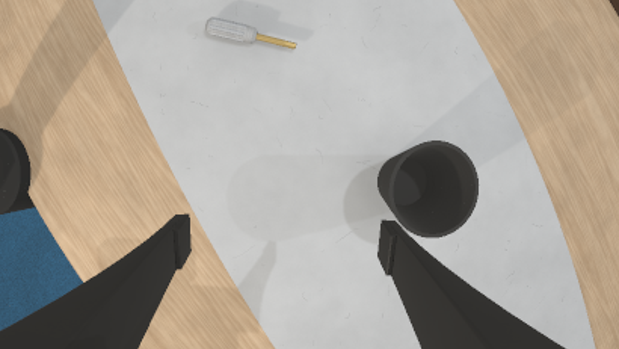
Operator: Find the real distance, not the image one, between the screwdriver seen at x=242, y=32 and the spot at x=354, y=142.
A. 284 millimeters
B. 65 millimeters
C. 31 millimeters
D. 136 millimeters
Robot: D
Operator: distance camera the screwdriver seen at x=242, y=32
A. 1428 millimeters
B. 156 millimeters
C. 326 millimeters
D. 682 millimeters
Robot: C
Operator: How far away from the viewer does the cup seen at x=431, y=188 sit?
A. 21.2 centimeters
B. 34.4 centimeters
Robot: B
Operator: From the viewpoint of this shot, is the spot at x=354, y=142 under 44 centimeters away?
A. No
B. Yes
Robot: B
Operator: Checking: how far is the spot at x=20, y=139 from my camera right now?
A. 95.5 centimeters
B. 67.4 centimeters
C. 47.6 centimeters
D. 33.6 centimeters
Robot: D
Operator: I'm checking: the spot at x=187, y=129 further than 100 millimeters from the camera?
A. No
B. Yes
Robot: B
